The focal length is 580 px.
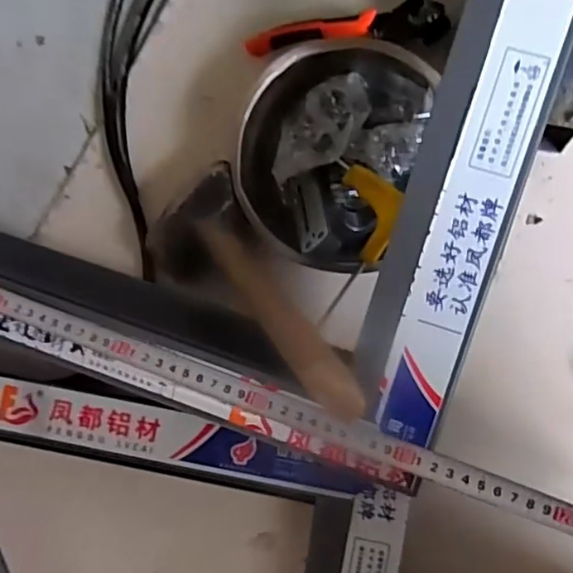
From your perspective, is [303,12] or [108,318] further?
[303,12]

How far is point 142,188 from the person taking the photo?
0.54m

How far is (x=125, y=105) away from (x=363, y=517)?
1.362 ft

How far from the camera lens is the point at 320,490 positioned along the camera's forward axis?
1.351ft

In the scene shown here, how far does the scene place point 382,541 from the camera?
0.40m

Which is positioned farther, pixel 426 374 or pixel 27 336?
pixel 27 336

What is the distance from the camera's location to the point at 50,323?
1.354ft

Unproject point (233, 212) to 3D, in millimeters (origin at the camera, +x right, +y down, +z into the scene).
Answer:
(-41, -59, 480)

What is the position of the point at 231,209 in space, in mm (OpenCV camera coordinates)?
(-43, -61, 479)

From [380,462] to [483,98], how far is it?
22.6 centimetres

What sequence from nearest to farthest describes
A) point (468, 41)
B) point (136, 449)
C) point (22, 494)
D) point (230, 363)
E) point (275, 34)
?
1. point (468, 41)
2. point (230, 363)
3. point (136, 449)
4. point (275, 34)
5. point (22, 494)

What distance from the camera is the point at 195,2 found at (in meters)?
0.57

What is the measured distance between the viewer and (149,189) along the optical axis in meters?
0.54

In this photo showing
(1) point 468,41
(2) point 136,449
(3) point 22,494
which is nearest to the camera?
(1) point 468,41

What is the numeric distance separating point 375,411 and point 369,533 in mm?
109

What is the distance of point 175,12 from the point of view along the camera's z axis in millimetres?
569

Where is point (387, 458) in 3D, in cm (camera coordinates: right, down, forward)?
(6.3, 10.6, 35.0)

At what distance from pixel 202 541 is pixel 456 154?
1.244ft

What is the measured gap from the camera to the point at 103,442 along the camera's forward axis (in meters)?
0.44

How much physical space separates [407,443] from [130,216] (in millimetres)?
333

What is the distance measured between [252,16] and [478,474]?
0.45m

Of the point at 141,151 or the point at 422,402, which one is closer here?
the point at 422,402

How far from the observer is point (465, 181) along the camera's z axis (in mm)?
340
